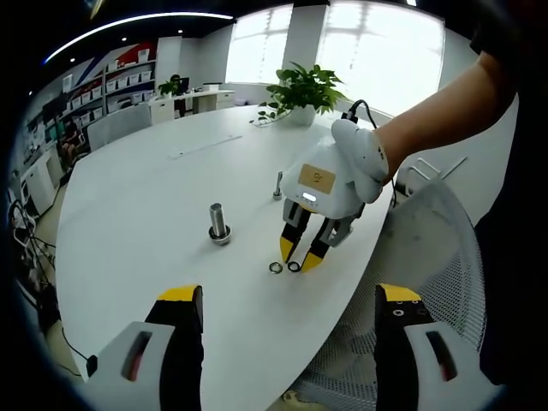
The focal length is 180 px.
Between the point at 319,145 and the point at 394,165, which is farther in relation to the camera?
the point at 394,165

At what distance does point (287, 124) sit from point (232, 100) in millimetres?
2547

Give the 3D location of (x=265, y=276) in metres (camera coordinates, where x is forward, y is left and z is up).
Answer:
(0.235, 0.022, -0.092)

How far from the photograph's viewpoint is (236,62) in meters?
3.002

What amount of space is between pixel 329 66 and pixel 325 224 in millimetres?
3122

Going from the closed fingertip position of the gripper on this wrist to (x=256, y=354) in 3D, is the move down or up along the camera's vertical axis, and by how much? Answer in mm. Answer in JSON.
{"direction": "down", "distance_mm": 102}

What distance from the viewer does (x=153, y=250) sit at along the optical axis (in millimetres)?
231

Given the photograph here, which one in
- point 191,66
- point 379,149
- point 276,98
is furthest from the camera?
point 191,66

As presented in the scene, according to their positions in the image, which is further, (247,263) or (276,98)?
(276,98)

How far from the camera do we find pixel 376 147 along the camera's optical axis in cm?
9.9

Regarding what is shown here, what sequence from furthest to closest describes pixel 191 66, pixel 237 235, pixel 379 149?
pixel 191 66, pixel 237 235, pixel 379 149

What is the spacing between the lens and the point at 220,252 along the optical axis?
0.255 m

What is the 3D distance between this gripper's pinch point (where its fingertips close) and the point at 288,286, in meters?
0.121

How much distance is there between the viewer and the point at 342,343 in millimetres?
168

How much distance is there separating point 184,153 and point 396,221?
2.056 feet

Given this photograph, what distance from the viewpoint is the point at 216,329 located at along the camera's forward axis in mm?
168

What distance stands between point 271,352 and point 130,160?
67.4cm

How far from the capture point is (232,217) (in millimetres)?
314

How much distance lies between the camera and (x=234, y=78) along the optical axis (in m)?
3.247

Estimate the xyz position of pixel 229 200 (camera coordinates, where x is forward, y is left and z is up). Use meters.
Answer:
(0.350, 0.104, 0.018)

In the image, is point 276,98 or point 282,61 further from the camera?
point 282,61

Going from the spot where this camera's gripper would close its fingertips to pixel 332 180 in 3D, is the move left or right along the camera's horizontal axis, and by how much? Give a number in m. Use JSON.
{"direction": "right", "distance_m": 0.031}

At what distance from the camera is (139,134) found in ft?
2.167

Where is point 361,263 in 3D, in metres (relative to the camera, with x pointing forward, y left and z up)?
(0.270, -0.131, -0.088)

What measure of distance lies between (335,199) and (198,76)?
5.515 meters

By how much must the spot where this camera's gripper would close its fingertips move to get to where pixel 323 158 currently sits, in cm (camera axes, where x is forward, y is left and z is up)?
(0.3, -2.4, 9.3)

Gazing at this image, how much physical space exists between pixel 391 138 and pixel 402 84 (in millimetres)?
2723
